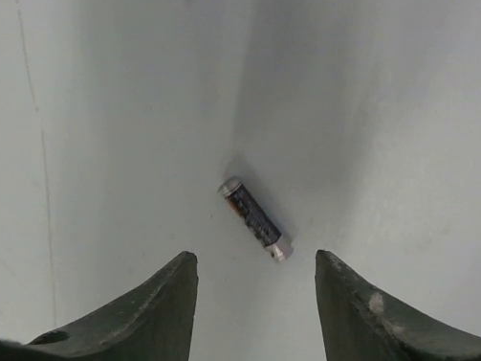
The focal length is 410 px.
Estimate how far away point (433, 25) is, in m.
0.147
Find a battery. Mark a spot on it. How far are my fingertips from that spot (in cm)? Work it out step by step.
Where the fingertips would meet: pixel (255, 258), depth ~ 14.9 cm
Battery: pixel (231, 190), depth ~ 17.5 cm
Forward = object depth - fingertip depth = 17.5 - 14.9 = 2.6 cm
Right of the fingertips ~ -1.0 cm
Down from the fingertips ~ -2.6 cm
Distance = sqrt(forward**2 + right**2 + down**2) = sqrt(2.6**2 + (-1.0)**2 + (-2.6)**2) = 3.8 cm
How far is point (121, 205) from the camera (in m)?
0.186
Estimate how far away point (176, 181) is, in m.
0.179
